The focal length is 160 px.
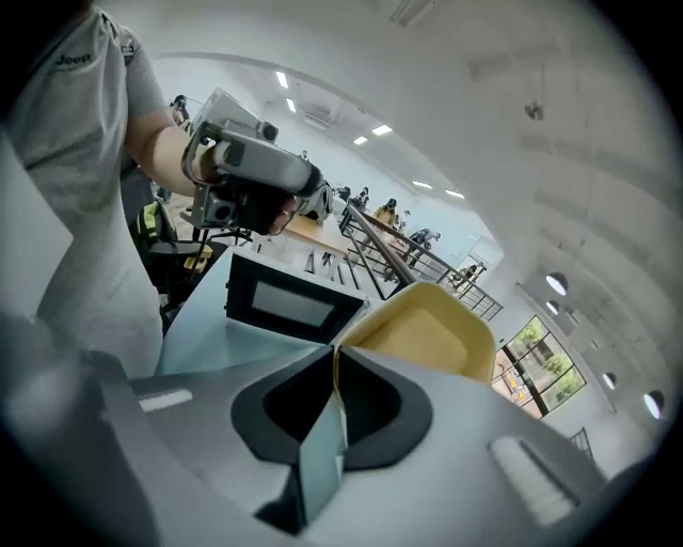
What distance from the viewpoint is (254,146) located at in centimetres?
10.1

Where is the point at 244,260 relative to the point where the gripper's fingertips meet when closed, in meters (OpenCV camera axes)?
(-0.202, -0.072, 0.234)

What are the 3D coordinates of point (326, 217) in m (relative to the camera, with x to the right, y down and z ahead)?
(-0.124, -0.576, 1.782)

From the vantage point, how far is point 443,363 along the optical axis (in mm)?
150

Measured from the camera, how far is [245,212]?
0.170m

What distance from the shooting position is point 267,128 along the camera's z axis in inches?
5.96

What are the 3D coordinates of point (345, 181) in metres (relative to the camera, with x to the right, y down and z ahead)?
(0.296, -3.130, 5.402)

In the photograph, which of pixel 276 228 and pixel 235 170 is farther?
pixel 276 228

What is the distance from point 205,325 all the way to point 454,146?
3.245 metres

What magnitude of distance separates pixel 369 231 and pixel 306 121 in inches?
235.54

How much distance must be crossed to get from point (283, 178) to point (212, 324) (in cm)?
53.2

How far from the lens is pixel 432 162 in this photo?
2.001 metres

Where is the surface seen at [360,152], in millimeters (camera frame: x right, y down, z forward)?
(830, -4150, 5047)

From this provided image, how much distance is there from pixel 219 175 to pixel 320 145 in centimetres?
646.2

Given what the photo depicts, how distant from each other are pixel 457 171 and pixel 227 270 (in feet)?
10.573

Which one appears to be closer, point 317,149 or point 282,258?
point 282,258

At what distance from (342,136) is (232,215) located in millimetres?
6572

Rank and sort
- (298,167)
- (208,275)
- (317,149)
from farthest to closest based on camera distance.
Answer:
(317,149) → (208,275) → (298,167)

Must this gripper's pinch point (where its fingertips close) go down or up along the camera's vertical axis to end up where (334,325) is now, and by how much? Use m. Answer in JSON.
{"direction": "down", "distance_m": 0.132}

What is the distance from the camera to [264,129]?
0.149 m

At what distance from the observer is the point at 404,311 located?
174 mm

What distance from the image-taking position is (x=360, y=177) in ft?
17.681

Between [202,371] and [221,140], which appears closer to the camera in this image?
[221,140]

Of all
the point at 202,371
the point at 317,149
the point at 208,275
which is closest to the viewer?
the point at 202,371

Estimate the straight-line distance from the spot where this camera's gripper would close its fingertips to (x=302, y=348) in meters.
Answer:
0.474

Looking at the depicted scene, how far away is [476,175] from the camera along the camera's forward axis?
202.6cm

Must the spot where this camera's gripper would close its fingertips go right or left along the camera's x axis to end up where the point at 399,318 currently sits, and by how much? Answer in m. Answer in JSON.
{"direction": "right", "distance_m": 0.077}
